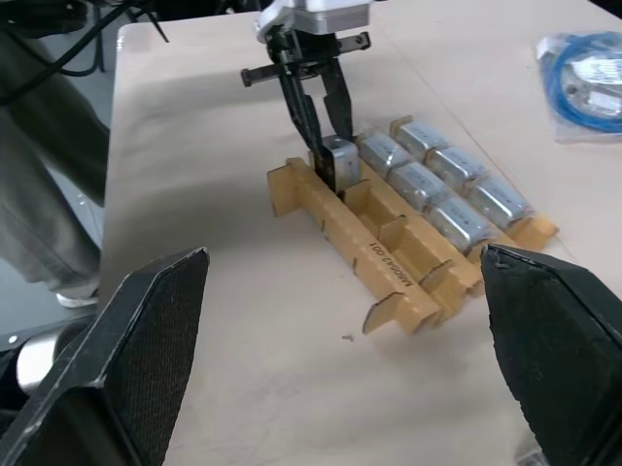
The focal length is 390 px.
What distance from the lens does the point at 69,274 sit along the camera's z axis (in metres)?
0.90

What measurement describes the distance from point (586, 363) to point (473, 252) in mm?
230

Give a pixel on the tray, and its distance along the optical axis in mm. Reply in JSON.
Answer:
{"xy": [389, 263], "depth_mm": 276}

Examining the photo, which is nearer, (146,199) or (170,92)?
(146,199)

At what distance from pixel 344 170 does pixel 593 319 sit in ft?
0.86

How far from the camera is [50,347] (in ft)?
1.20

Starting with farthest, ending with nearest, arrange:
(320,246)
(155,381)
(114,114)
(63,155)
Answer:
(63,155) > (114,114) > (320,246) > (155,381)

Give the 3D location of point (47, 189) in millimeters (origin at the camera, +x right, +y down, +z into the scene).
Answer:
(-521, -85, 761)

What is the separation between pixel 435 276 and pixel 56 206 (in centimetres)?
80.9

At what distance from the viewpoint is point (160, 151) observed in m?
0.41

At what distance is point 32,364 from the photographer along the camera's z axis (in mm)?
357

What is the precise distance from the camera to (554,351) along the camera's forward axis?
0.07 m

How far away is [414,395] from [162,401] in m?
0.22

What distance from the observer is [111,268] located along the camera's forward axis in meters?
0.32

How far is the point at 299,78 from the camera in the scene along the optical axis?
11.76 inches

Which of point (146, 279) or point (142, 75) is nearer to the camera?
point (146, 279)

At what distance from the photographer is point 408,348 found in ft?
0.90

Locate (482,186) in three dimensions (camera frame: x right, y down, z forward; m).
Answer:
(0.144, -0.037, 0.311)
